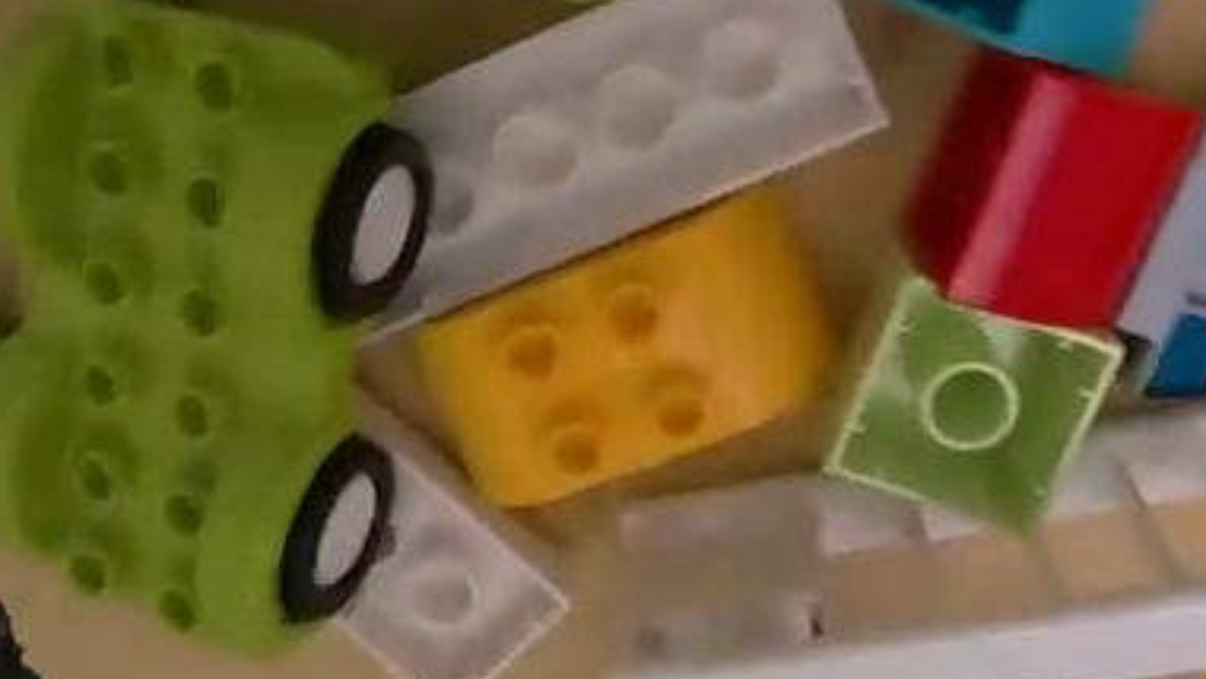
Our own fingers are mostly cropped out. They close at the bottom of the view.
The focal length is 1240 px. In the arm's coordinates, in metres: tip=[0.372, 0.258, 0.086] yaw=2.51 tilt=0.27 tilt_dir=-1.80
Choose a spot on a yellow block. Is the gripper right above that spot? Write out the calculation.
Yellow block: at (677, 337)
Spot straight below the gripper: (684, 339)
Offset right in the image ≈ 0.000 m
Offset up in the image ≈ 0.000 m
Image right, in the arm's axes = (cos(yaw), sin(yaw)) = (cos(2.51), sin(2.51)) = (-0.807, 0.590)
Image up, in the arm's axes = (-sin(yaw), cos(yaw)) = (-0.590, -0.807)
Move = offset right × image right + offset up × image up = 0.000 × (-0.807, 0.590) + 0.000 × (-0.590, -0.807) = (0.000, 0.000) m
Goal = tip + move = (0.372, 0.258) + (0.000, 0.000) = (0.372, 0.258) m
Length of the move = √(0.000² + 0.000²) = 0.000 m
Lined up (within 0.02 m)? 0.000 < 0.02, so yes
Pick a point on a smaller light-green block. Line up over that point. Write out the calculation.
Smaller light-green block: at (975, 404)
Spot straight below the gripper: (684, 339)
Offset right in the image ≈ 0.043 m
Offset up in the image ≈ -0.010 m
Image right, in the arm's axes = (cos(yaw), sin(yaw)) = (cos(2.51), sin(2.51)) = (-0.807, 0.590)
Image up, in the arm's axes = (-sin(yaw), cos(yaw)) = (-0.590, -0.807)
Move = offset right × image right + offset up × image up = 0.043 × (-0.807, 0.590) + (-0.010) × (-0.590, -0.807) = (-0.029, 0.033) m
Goal = tip + move = (0.372, 0.258) + (-0.029, 0.033) = (0.343, 0.291) m
Length of the move = √((-0.029)² + 0.033²) = 0.044 m
Lined up before the move (within 0.02 m)? 0.044 ≥ 0.02, so no
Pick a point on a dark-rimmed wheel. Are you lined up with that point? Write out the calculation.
Dark-rimmed wheel: at (347, 506)
Spot straight below the gripper: (684, 339)
Offset right in the image ≈ -0.048 m
Offset up in the image ≈ -0.025 m
Image right, in the arm's axes = (cos(yaw), sin(yaw)) = (cos(2.51), sin(2.51)) = (-0.807, 0.590)
Image up, in the arm's axes = (-sin(yaw), cos(yaw)) = (-0.590, -0.807)
Move = offset right × image right + offset up × image up = -0.048 × (-0.807, 0.590) + (-0.025) × (-0.590, -0.807) = (0.053, -0.008) m
Goal = tip + move = (0.372, 0.258) + (0.053, -0.008) = (0.425, 0.250) m
Length of the move = √(0.053² + (-0.008)²) = 0.054 m
Lined up (within 0.02 m)? 0.054 ≥ 0.02, so no
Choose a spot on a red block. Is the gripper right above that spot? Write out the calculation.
Red block: at (1045, 188)
Spot straight below the gripper: (684, 339)
Offset right in the image ≈ 0.048 m
Offset up in the image ≈ 0.024 m
Image right, in the arm's axes = (cos(yaw), sin(yaw)) = (cos(2.51), sin(2.51)) = (-0.807, 0.590)
Image up, in the arm's axes = (-sin(yaw), cos(yaw)) = (-0.590, -0.807)
Move = offset right × image right + offset up × image up = 0.048 × (-0.807, 0.590) + 0.024 × (-0.590, -0.807) = (-0.053, 0.009) m
Goal = tip + move = (0.372, 0.258) + (-0.053, 0.009) = (0.319, 0.267) m
Length of the move = √((-0.053)² + 0.009²) = 0.054 m
Lined up (within 0.02 m)? 0.054 ≥ 0.02, so no
